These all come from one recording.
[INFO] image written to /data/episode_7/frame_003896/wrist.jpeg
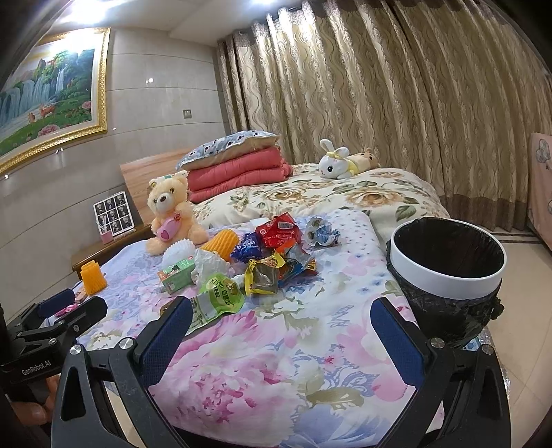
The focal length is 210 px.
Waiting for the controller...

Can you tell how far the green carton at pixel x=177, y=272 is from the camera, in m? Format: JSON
{"estimate_m": 0.344}

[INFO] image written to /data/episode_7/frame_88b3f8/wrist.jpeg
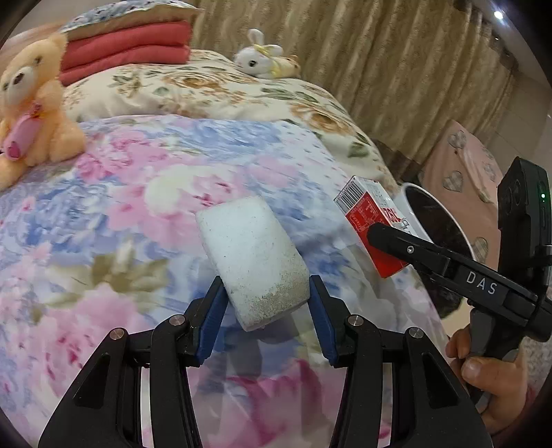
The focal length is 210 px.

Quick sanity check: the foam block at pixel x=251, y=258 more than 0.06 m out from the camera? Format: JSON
{"estimate": true}

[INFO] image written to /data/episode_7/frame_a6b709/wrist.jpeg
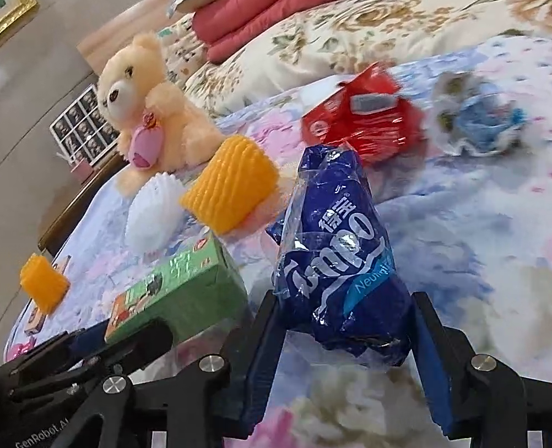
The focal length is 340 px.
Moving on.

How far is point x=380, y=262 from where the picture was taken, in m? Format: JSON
{"estimate_m": 0.108}

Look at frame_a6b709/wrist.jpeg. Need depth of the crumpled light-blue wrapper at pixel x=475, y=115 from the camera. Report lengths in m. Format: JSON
{"estimate_m": 0.175}

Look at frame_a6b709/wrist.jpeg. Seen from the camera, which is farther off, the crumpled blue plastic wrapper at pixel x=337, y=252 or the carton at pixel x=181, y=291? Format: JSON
{"estimate": "carton"}

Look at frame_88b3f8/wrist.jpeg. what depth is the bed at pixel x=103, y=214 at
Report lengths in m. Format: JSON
{"estimate_m": 0.162}

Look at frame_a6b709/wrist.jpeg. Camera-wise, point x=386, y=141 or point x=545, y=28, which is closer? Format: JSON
{"estimate": "point x=386, y=141"}

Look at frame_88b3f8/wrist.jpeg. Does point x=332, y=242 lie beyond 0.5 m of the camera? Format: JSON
{"estimate": false}

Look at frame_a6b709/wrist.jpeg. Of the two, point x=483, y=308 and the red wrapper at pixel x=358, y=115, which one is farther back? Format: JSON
{"estimate": "red wrapper at pixel x=358, y=115"}

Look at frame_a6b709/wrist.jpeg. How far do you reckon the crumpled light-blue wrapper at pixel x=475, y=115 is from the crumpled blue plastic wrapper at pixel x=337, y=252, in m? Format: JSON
{"estimate_m": 0.141}

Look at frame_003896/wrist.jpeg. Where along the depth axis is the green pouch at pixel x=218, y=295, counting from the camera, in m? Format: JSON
{"estimate_m": 0.279}

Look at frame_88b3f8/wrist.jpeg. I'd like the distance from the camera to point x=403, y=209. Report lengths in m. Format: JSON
{"estimate_m": 0.245}

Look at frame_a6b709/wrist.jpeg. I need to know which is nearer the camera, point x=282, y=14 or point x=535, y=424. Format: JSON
{"estimate": "point x=535, y=424"}

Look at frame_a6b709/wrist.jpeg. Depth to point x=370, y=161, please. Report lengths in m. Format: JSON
{"estimate_m": 0.216}

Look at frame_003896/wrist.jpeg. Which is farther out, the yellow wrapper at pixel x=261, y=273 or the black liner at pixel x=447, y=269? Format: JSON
{"estimate": "black liner"}

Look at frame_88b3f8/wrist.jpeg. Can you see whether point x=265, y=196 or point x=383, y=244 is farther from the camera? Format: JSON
{"estimate": "point x=265, y=196"}

